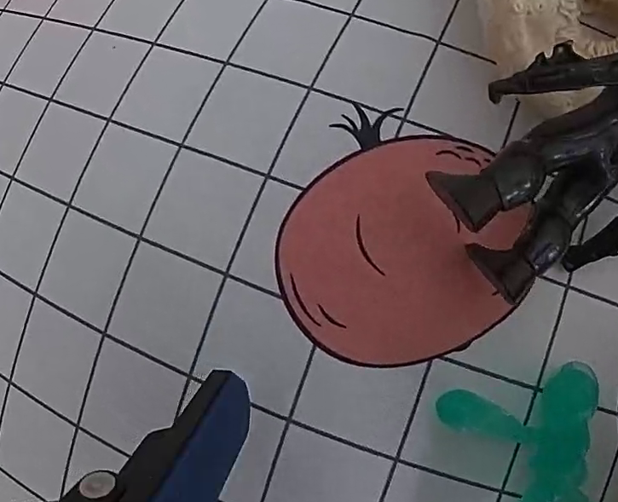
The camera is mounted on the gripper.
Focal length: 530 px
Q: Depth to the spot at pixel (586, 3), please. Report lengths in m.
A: around 0.135 metres
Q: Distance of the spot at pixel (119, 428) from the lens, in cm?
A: around 13.6 centimetres
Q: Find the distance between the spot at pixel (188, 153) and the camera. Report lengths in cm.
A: around 15.0 centimetres
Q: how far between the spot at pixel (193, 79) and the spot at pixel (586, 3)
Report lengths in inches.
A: around 5.0 inches
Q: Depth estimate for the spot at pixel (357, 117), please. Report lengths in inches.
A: around 5.7 inches
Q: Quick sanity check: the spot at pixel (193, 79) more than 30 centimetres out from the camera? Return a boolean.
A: false
